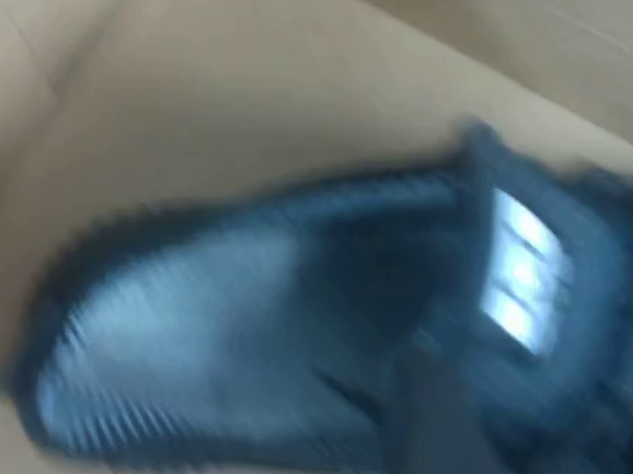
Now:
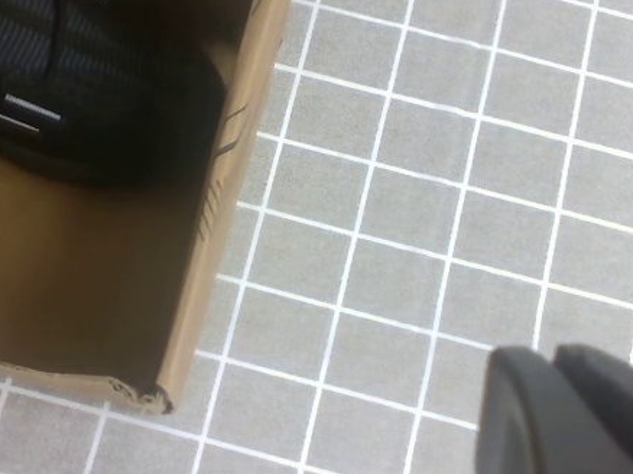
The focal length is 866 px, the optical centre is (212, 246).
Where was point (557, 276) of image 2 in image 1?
out of view
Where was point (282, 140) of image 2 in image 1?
out of view
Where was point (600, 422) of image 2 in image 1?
on the gripper
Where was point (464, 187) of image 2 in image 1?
out of view
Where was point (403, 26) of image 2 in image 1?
out of view
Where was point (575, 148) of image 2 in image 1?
out of view
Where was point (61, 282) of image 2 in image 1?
out of view
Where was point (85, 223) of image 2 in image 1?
out of view
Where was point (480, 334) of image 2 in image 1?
out of view
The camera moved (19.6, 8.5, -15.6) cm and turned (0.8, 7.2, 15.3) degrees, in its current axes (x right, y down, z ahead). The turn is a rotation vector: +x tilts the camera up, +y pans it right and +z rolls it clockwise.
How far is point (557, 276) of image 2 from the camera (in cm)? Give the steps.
In image 1: out of view, so can't triangulate
Estimated depth ~ 43.4 cm
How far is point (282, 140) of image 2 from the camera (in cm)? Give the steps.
In image 1: out of view, so can't triangulate
Estimated depth ~ 44.7 cm
